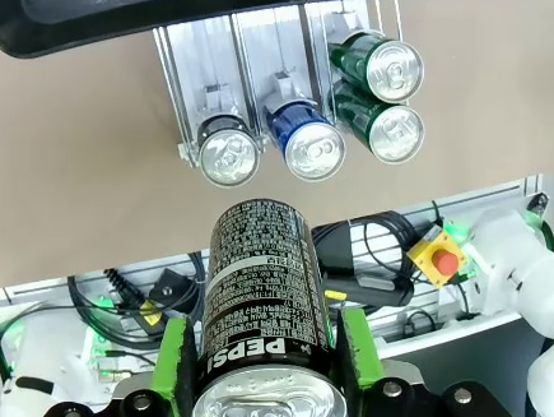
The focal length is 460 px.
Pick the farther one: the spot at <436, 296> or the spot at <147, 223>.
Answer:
The spot at <436, 296>
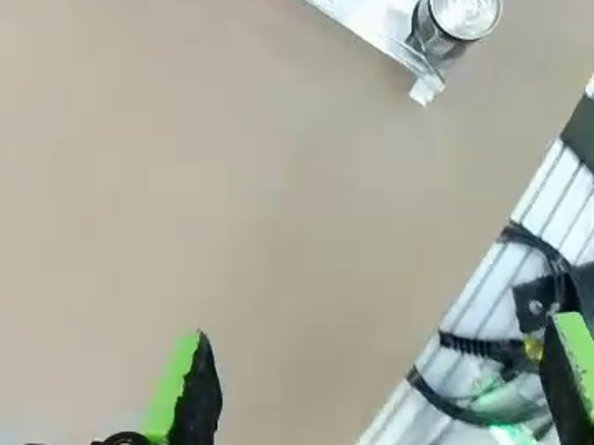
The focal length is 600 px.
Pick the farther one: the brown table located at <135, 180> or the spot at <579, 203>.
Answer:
The spot at <579, 203>
